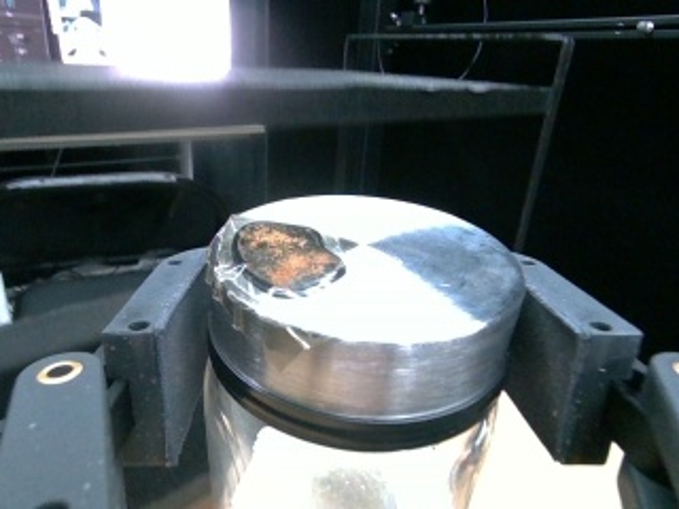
The depth of the metal lid @ [366, 304] is 7 cm.
Relative to the camera, the point at [641, 423] sits at a depth of 7 cm.
Along the camera's viewing axis, the point at [603, 109] is 97 cm out.
The vector from the point at [624, 56] to the metal lid @ [366, 304] has a length of 107 cm.
The camera depth at the point at [563, 172] is 105 cm.
The point at [624, 56] and the point at [73, 382] differ in depth, and the closer of them is the point at [73, 382].
